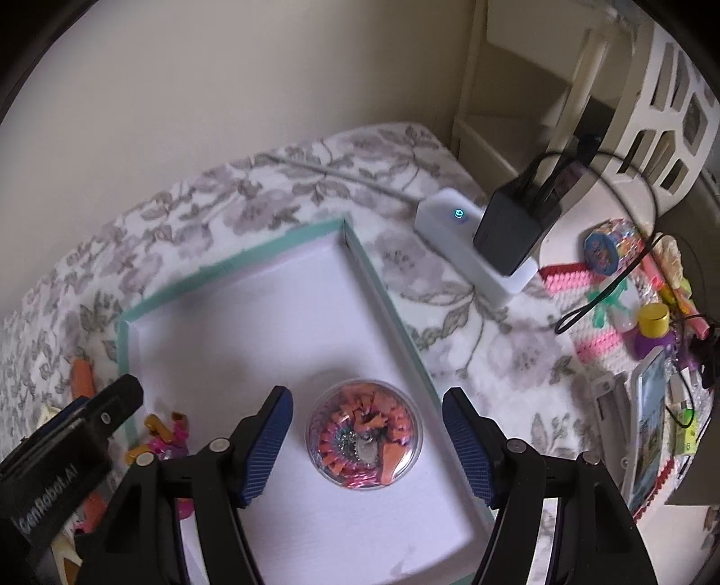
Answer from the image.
**Question:** distance from camera to the spot at pixel (257, 454)? [m]
**Answer:** 0.073 m.

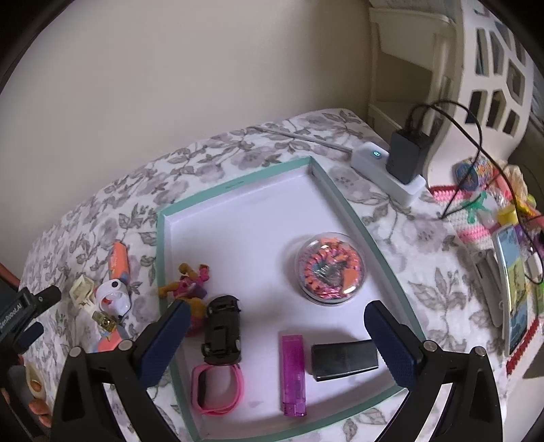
**Question:** distance from camera to the spot at pixel (308, 302)? [m]
**Answer:** 0.197 m.

